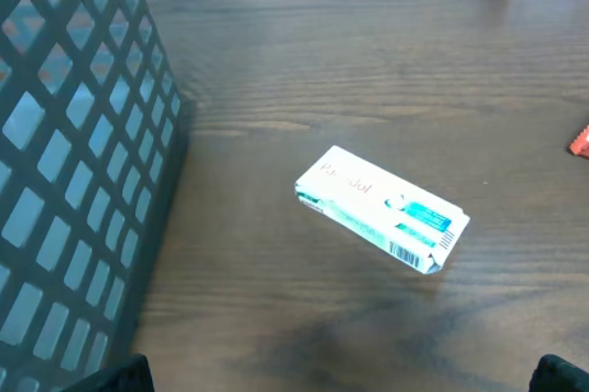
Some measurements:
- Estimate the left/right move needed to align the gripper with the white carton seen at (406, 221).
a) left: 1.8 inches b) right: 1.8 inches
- b) right: 1.8 inches
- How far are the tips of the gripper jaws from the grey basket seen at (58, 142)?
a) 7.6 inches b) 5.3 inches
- a) 7.6 inches
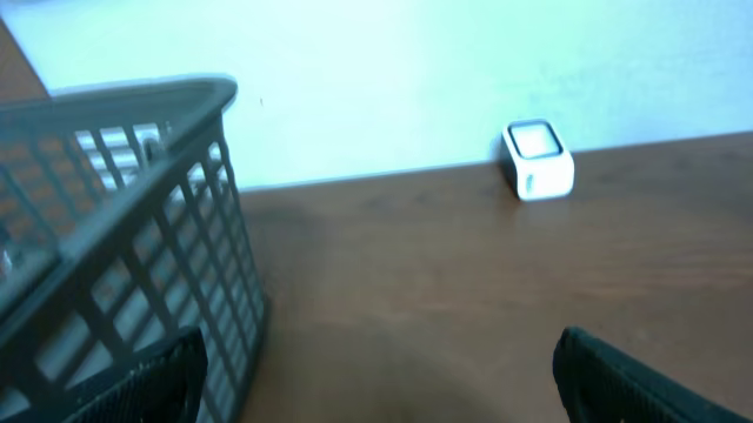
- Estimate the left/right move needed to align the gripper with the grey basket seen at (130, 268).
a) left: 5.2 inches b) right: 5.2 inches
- a) left: 5.2 inches
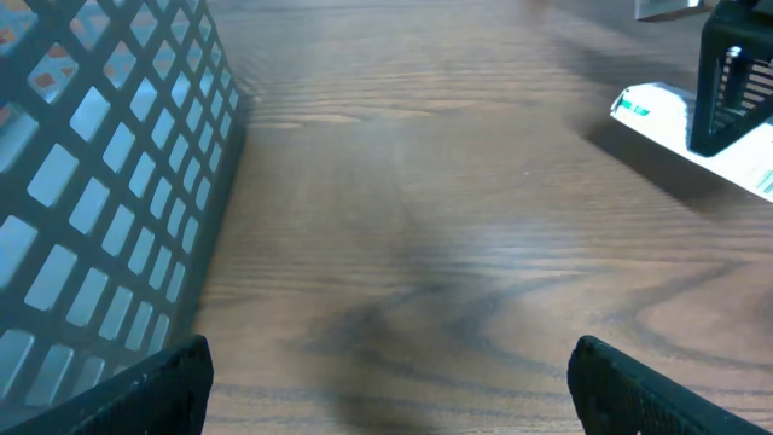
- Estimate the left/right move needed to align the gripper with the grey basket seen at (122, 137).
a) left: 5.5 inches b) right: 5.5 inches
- a) left: 5.5 inches
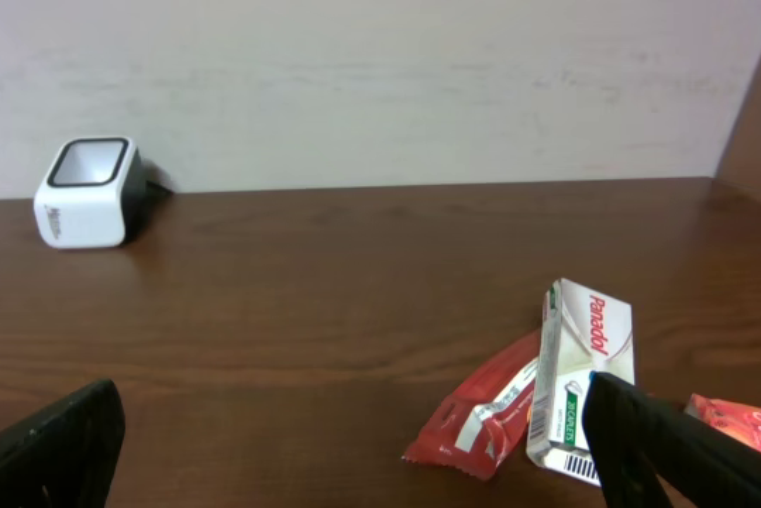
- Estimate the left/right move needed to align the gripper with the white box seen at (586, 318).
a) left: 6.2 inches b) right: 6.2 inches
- b) right: 6.2 inches
